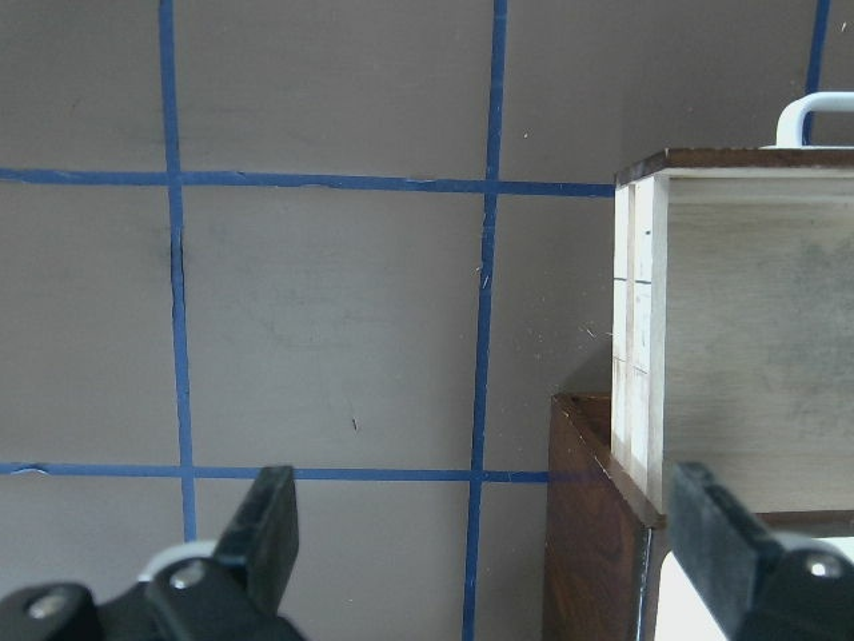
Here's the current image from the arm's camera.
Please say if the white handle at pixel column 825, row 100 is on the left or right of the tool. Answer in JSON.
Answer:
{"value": "right"}
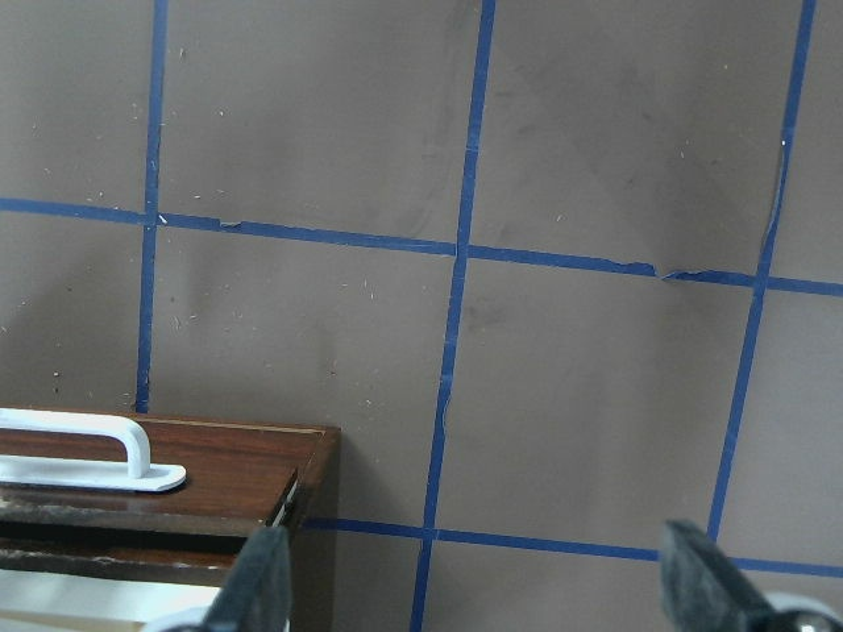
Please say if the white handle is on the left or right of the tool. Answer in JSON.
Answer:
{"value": "left"}
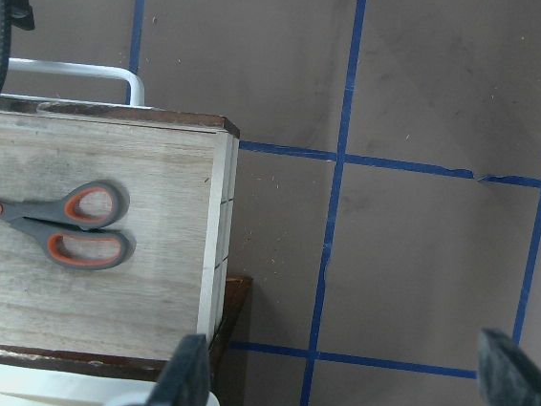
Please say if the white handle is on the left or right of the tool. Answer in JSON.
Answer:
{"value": "left"}
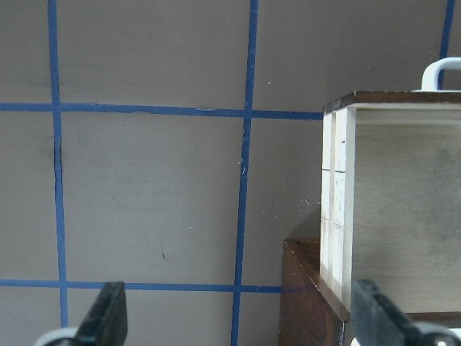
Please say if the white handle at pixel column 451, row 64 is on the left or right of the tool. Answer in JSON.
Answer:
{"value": "right"}
